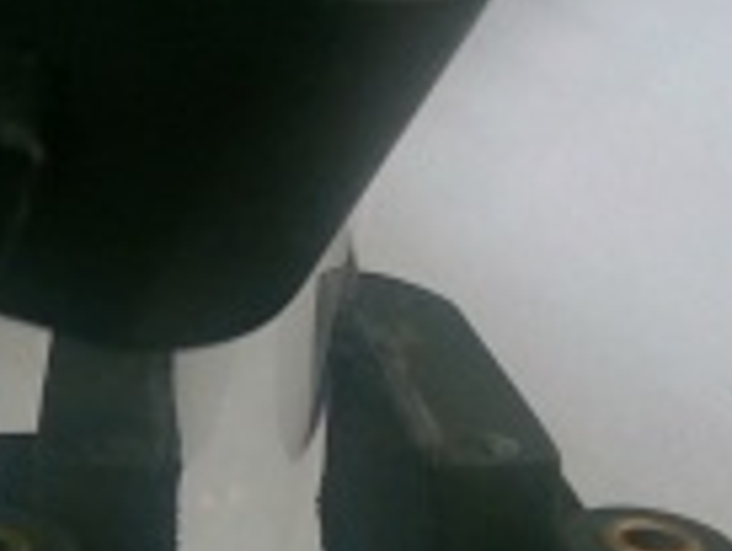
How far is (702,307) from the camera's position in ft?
0.761

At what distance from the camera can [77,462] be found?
0.248 ft

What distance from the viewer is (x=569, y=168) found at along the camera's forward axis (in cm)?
25.6

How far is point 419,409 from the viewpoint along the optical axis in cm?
8.4

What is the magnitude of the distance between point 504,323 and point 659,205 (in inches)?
1.85

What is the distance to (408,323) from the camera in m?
0.098

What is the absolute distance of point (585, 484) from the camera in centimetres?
20.3

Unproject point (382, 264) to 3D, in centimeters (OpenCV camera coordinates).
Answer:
(0.2, -0.2, 23.3)

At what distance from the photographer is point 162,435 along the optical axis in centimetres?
8.0

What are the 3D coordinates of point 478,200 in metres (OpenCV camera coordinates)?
(0.022, -0.015, 0.247)

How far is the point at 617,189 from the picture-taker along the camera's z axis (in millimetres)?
252

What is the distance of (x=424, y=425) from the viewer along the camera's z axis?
0.269ft

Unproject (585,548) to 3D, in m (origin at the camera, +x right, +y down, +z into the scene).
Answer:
(0.014, 0.017, 0.076)
